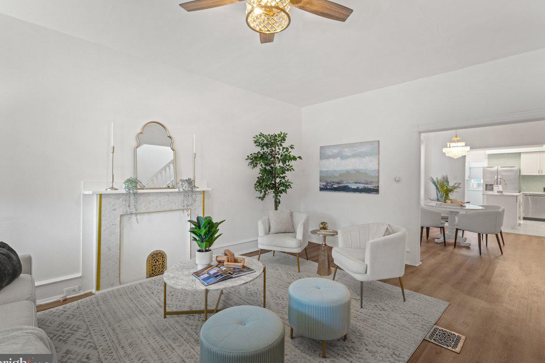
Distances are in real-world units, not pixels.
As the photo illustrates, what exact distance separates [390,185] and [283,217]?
6.20 ft

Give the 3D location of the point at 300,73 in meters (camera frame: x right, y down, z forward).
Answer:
(0.42, -1.62, 3.70)

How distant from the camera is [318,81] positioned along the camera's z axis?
397 centimetres

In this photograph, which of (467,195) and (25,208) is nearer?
(25,208)

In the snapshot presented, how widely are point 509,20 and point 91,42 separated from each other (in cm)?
447

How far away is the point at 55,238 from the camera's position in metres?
2.75

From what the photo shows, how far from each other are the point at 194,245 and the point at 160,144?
5.09 feet

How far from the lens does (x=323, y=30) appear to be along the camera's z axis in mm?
2574

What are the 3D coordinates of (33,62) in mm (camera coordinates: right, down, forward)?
(-2501, -1247, 2639)

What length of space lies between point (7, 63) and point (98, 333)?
9.04 feet

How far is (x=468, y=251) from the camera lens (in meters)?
4.58

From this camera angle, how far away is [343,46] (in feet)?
9.40

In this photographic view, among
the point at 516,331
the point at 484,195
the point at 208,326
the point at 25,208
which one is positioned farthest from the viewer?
the point at 484,195

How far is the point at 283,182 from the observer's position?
4.47m

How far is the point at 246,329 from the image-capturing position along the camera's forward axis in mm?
1562

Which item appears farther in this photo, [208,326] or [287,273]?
[287,273]

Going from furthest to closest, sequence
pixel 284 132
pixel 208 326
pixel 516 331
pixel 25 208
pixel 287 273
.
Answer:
pixel 284 132
pixel 287 273
pixel 25 208
pixel 516 331
pixel 208 326

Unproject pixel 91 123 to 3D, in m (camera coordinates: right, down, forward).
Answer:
(-2.14, -0.68, 2.95)

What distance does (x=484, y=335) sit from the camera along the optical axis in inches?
83.8

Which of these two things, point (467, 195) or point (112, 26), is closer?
point (112, 26)

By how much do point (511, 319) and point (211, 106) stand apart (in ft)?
15.0

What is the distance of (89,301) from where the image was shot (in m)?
2.69

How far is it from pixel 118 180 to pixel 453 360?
3.82 meters
